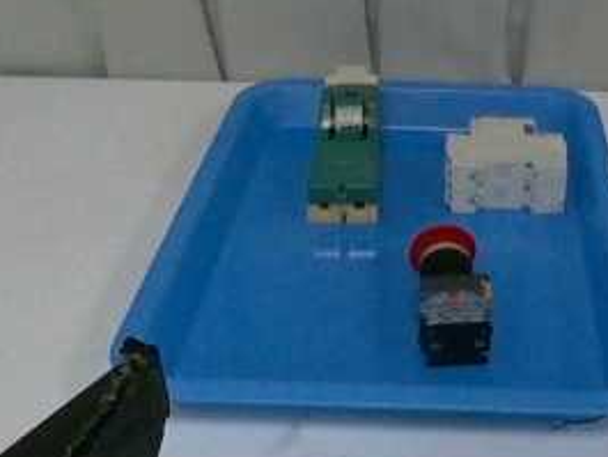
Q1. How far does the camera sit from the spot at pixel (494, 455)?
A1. 42.0 cm

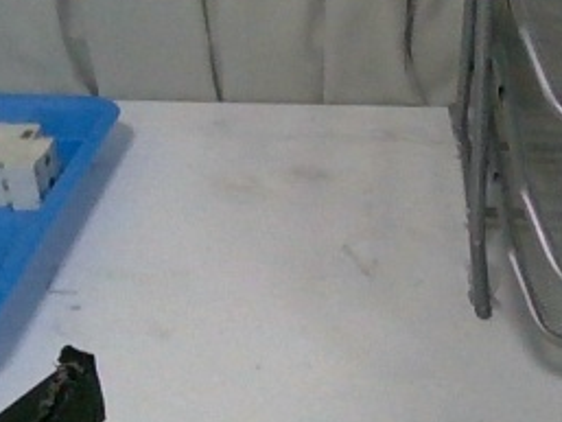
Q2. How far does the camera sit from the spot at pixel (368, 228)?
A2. 58.8 cm

